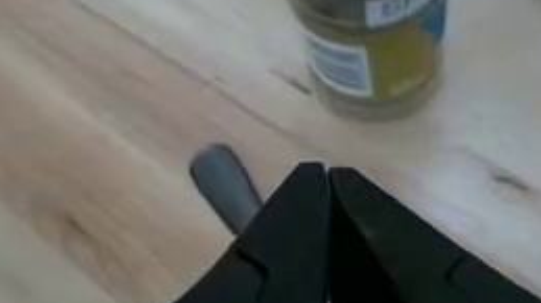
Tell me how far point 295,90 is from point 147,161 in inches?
2.28

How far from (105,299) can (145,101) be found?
0.070 metres

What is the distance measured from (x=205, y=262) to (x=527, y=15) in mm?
137

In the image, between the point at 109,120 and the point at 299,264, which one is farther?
the point at 109,120

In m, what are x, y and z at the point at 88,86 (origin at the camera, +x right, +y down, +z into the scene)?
(-0.069, -0.025, 0.255)

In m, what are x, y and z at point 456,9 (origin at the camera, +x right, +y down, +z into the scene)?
(0.066, -0.050, 0.235)

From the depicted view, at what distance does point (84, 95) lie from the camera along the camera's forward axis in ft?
0.836

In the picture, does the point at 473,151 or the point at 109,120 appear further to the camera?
the point at 109,120

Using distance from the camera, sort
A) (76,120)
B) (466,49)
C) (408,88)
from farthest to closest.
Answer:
(76,120), (466,49), (408,88)

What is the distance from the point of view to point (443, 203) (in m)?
0.217

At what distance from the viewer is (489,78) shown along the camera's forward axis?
226 millimetres

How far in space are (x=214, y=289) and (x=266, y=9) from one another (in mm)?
195

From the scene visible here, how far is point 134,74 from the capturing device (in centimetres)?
25.3

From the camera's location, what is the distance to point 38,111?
256 mm

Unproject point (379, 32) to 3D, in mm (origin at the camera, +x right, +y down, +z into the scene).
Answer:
(27, -30, 167)

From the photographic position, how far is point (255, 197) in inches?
9.00

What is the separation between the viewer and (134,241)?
0.765ft

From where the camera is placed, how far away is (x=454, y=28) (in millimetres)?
233

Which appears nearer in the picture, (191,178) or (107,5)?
(191,178)

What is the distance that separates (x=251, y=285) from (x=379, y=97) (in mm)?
149

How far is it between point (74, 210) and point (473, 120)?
0.140 meters

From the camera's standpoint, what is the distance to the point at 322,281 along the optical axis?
7.0cm

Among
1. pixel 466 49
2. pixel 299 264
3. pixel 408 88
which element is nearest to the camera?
pixel 299 264
